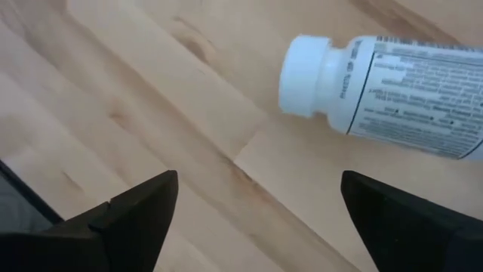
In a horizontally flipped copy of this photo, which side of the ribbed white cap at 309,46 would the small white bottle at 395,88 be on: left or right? left
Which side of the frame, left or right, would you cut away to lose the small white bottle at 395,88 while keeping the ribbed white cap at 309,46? right
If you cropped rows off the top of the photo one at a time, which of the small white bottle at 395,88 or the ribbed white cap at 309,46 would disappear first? the ribbed white cap
